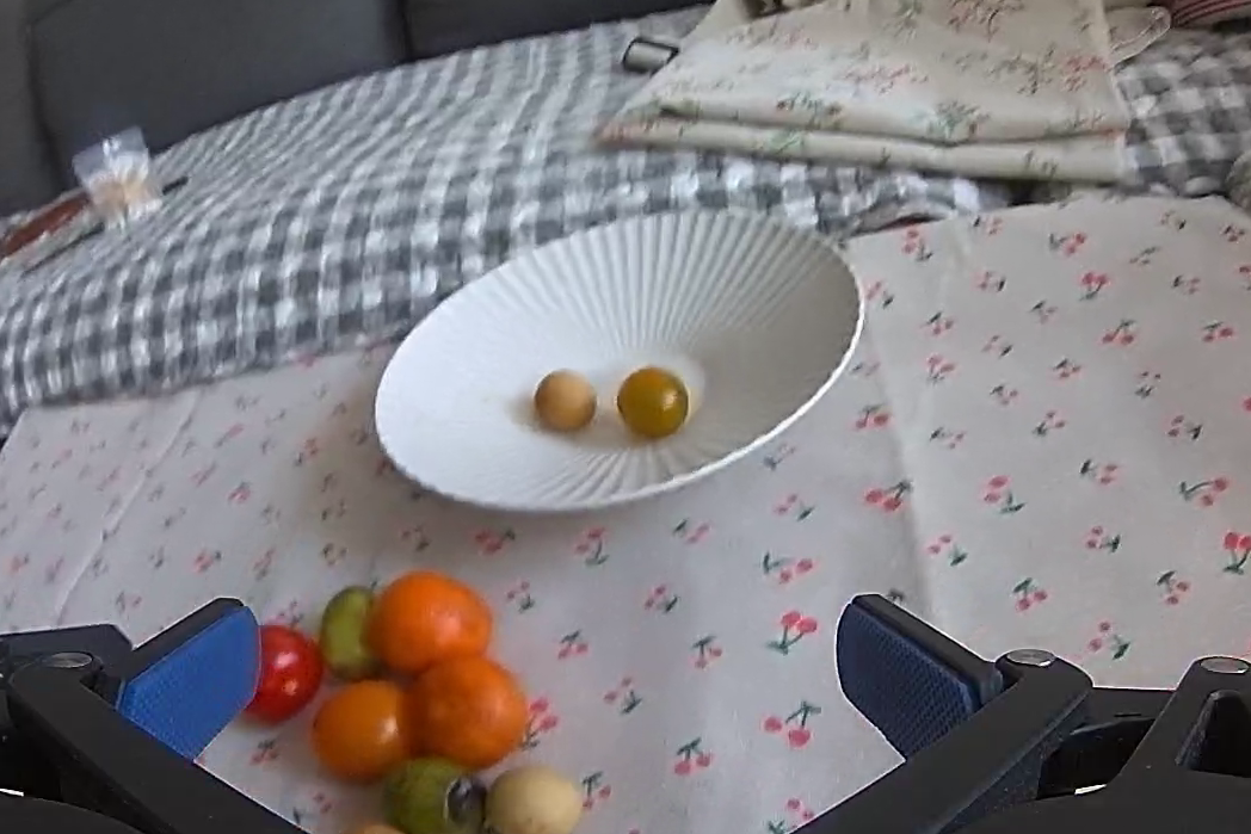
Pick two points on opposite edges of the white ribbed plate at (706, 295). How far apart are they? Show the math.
True size ≈ 21.0 cm
Edges: (383, 450), (853, 278)
Apparent size = √((853 − 383)² + (450 − 278)²) = 500 px
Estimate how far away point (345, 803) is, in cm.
26.9
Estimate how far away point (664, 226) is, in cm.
45.8
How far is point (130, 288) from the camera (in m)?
0.593
